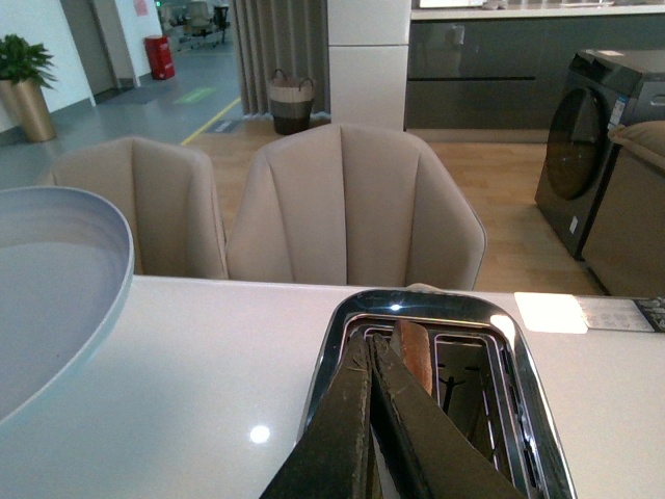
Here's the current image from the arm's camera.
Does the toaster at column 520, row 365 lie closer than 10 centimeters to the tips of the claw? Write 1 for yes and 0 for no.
0
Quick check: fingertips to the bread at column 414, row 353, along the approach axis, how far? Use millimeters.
Approximately 100 millimeters.
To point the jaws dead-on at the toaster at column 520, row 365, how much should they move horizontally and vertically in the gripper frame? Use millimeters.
Right 122 millimeters and down 141 millimeters.
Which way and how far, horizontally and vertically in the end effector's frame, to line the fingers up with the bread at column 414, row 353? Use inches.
Right 1.5 inches and down 3.8 inches.
